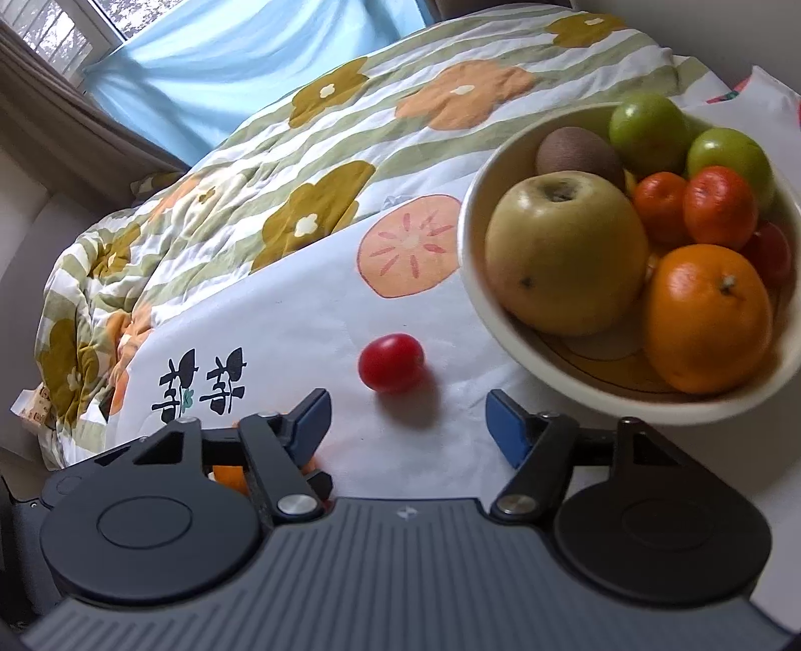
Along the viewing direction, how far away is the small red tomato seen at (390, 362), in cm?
About 18.3cm from the camera.
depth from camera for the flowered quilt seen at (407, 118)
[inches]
Roughly 26.7in.
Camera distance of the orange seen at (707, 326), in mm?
I'd estimate 99mm.
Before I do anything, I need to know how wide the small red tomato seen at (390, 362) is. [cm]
Somewhere near 3.5cm.
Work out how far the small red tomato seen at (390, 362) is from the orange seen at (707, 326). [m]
0.142m
